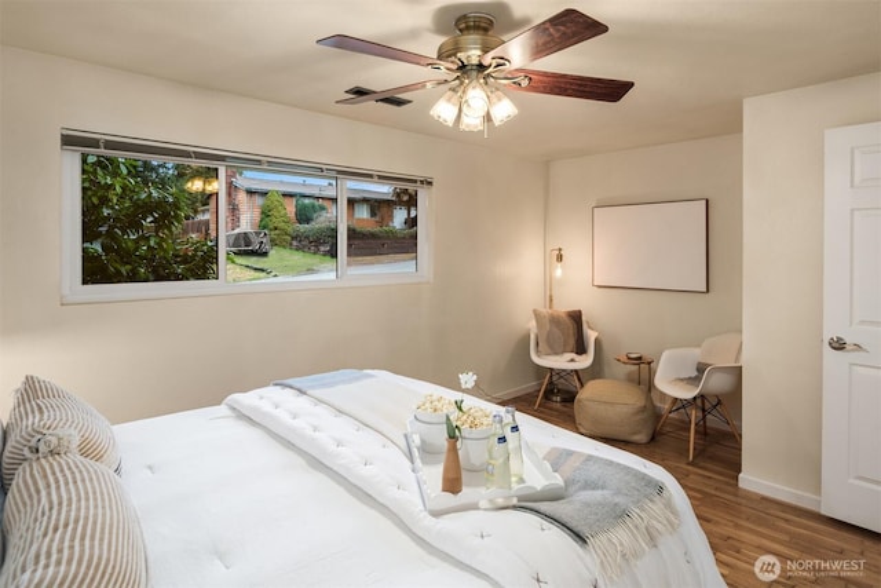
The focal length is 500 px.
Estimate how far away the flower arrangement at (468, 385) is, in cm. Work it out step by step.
Opposite edges: (466, 370), (467, 426)
True span: about 18.1 cm
Span in the image = sqrt((467 - 466)^2 + (426 - 370)^2) = 56 px
Depth = focal length * true span / span in the image = 500 * 18.1 / 56 = 161.6 cm
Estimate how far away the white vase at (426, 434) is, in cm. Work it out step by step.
Opposite edges: (427, 411), (427, 453)
True span: about 14.2 cm
Span in the image = 453 - 411 = 42 px
Depth = focal length * true span / span in the image = 500 * 14.2 / 42 = 169.0 cm
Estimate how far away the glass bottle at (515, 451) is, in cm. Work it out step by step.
Opposite edges: (509, 407), (519, 484)
True span: about 24.4 cm
Span in the image = sqrt((519 - 509)^2 + (484 - 407)^2) = 78 px
Depth = focal length * true span / span in the image = 500 * 24.4 / 78 = 156.4 cm
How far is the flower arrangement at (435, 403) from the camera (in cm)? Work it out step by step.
Opposite edges: (417, 404), (456, 407)
True span: about 14.1 cm
Span in the image = sqrt((456 - 417)^2 + (407 - 404)^2) = 39 px
Depth = focal length * true span / span in the image = 500 * 14.1 / 39 = 180.8 cm
